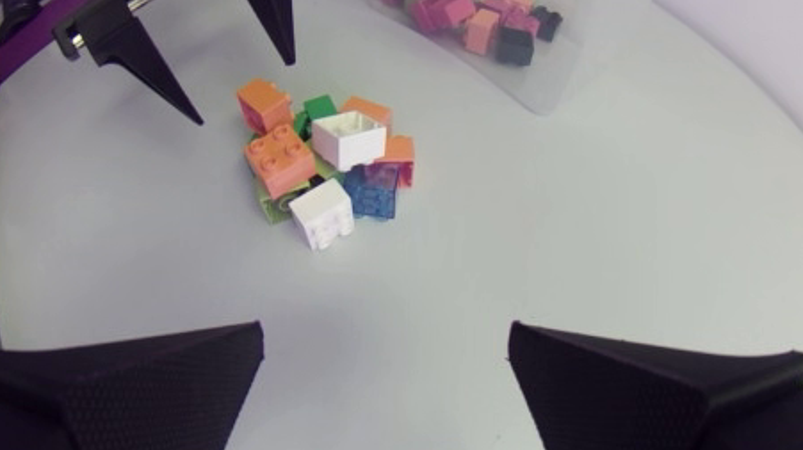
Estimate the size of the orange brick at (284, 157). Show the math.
Physical span ≈ 3.2 cm
Edges: (257, 174), (306, 144)
Span in pixels = √((306 - 257)² + (174 - 144)²) = 57 px
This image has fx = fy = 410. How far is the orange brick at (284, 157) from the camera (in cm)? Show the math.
Distance = focal length × physical span / span in pixels = 410 × 3.2 / 57 = 23.0 cm
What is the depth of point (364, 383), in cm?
21.2
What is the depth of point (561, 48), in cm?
24.5
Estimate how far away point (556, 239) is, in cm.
25.6
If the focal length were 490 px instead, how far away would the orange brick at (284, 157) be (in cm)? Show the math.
Distance = focal length × physical span / span in pixels = 490 × 3.2 / 57 = 27.5 cm
